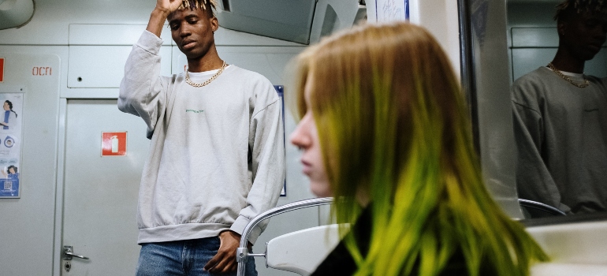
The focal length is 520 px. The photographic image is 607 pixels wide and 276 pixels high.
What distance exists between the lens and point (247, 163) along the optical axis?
1.67m

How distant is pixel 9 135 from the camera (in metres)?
3.34

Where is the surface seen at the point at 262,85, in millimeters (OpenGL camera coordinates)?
(-136, 176, -1754)

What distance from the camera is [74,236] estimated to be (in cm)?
326

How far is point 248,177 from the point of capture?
5.61 ft

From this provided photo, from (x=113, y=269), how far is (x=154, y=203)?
1.94m

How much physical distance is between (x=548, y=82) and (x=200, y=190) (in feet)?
3.25

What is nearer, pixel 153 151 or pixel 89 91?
pixel 153 151

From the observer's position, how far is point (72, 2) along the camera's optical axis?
11.2 ft

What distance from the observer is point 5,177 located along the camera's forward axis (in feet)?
10.8

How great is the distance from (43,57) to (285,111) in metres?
1.60

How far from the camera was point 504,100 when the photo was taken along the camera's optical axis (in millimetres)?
1163

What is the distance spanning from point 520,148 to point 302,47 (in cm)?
259

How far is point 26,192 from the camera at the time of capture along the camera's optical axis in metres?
3.28

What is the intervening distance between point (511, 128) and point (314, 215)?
2334 millimetres

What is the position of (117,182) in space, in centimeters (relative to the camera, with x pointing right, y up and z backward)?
(-120, -29, -336)

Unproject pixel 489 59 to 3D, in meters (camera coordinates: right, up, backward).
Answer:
(0.43, 0.18, -1.20)

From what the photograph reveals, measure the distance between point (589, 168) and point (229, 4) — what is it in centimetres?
257

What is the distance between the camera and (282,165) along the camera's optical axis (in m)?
1.72

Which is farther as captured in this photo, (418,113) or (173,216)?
(173,216)

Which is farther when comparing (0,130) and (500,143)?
(0,130)

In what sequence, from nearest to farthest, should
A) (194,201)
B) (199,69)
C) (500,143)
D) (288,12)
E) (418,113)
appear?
1. (418,113)
2. (500,143)
3. (194,201)
4. (199,69)
5. (288,12)

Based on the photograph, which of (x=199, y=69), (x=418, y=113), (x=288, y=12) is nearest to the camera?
(x=418, y=113)
